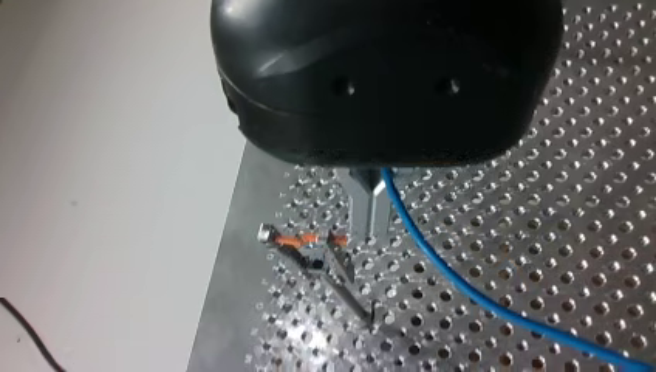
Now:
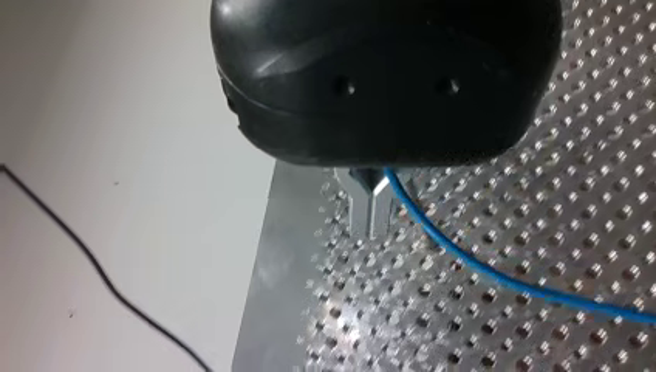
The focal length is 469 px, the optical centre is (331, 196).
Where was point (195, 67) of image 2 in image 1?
[149, 124]
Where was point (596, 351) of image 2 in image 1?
out of view
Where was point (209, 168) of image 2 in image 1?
[158, 231]
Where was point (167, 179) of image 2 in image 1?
[116, 240]
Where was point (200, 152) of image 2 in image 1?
[149, 214]
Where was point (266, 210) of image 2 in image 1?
[211, 280]
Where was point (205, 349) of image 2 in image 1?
out of view
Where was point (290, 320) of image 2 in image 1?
out of view
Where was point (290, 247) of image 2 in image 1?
[232, 320]
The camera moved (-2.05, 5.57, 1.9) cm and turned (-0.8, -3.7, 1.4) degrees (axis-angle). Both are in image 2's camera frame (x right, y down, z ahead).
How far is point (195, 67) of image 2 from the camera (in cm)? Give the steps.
Match in image 1: (149, 124)
Lens distortion: small
With the camera's turn undone = (149, 124) rotated by (0.8, 3.7, -1.4) degrees = (181, 123)
Parallax in y = 123 − 67 = 56 px
Pixels from centre = 123 − 196 = -73 px
Depth = (focal length × move down − pixels from centre × move ahead) / parallax = (469 × 5.57 − (-73) × 1.9) / 56 = (2612.33 − (-138.7)) / 56 = 2751.03 / 56 = 49.1 cm
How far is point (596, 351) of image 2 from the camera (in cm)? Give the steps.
Match in image 1: out of view, so can't triangulate
Depth by eye ≈ 27.0 cm
